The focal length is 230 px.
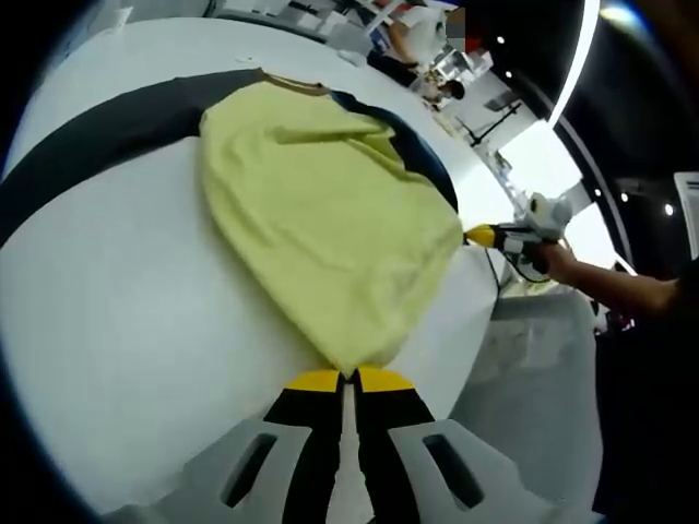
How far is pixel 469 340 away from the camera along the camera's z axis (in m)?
0.239

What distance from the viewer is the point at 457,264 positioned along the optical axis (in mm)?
302

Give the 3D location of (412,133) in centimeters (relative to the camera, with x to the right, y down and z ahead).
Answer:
(8.8, -19.2, 30.3)

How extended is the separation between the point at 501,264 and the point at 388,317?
441 mm

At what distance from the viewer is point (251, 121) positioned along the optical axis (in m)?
0.183

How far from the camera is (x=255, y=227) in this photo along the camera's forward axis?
13.8 cm

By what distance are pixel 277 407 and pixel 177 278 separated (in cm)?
8.8

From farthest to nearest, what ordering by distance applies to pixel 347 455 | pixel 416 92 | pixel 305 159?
pixel 416 92
pixel 305 159
pixel 347 455

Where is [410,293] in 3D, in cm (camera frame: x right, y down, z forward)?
(5.0, 2.8, 20.0)

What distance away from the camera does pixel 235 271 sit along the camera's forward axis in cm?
12.3

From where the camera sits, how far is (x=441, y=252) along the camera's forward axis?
0.867ft

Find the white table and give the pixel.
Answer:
[120, 317]

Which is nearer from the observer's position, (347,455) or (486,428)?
(347,455)

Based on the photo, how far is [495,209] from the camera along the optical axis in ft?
2.487

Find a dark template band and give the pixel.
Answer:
[98,137]

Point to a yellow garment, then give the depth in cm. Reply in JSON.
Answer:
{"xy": [328, 229], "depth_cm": 17.7}

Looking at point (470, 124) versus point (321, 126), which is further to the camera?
point (470, 124)

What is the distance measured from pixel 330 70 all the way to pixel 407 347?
2.153ft

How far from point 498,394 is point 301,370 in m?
0.243

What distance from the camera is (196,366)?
8.7 cm
